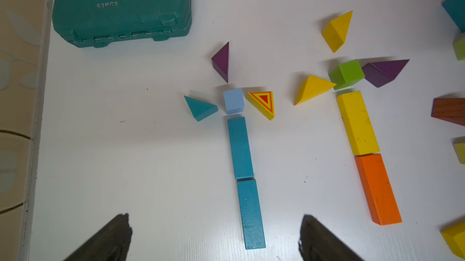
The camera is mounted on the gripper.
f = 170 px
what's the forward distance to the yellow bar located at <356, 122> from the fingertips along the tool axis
Along where the gripper points, the separation between its tips and the yellow bar located at <356, 122> is 17.6 cm.
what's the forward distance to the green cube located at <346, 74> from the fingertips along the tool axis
Along where the gripper points, the separation between its tips and the green cube located at <346, 74> is 20.4 cm.
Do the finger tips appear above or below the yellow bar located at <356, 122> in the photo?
The finger tips appear below the yellow bar located at <356, 122> in the photo.
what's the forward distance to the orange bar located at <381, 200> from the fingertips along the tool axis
Along where the gripper points, the separation between its tips and the orange bar located at <381, 200> is 11.1 cm.
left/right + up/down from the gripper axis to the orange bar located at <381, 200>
The sideways and vertical offset from the gripper's axis to the orange bar located at <381, 200> is 23.3 cm to the right and 11.0 cm down.
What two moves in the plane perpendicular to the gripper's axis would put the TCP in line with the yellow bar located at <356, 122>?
Aligning the claw with the yellow bar located at <356, 122> in the tool frame takes 21.6 cm to the right and 2.7 cm down.
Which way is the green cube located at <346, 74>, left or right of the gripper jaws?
The green cube located at <346, 74> lies to the gripper's right.
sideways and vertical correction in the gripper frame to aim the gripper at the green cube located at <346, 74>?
The sideways and vertical offset from the gripper's axis to the green cube located at <346, 74> is 19.8 cm to the right and 3.4 cm up.
